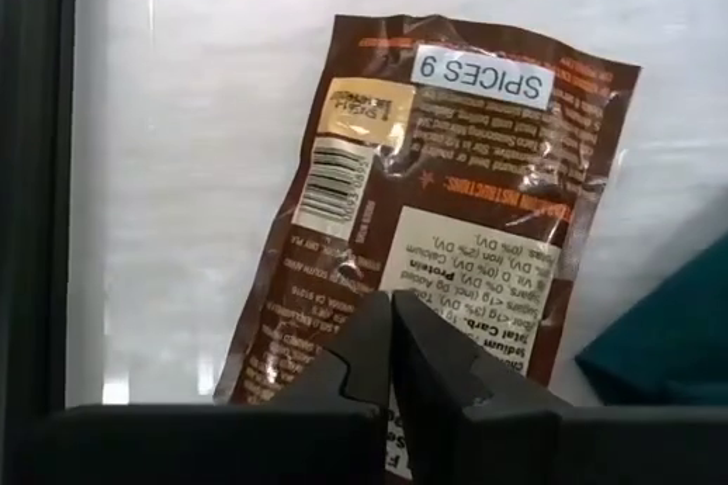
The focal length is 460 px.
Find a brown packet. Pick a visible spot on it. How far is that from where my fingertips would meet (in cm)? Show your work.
Where the fingertips would meet: pixel (393, 315), depth ≈ 11.0 cm
Brown packet: pixel (465, 120), depth ≈ 11.1 cm
Ahead = object depth - fingertip depth = 11.1 - 11.0 = 0.1 cm
Right of the fingertips ≈ 1.8 cm
Down from the fingertips ≈ -4.7 cm
Total distance = √(ahead² + right² + down²) = √(0.1² + 1.8² + (-4.7)²) = 5.0 cm
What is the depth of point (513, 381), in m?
0.064
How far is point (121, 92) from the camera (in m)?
0.143
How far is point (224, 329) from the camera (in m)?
0.131
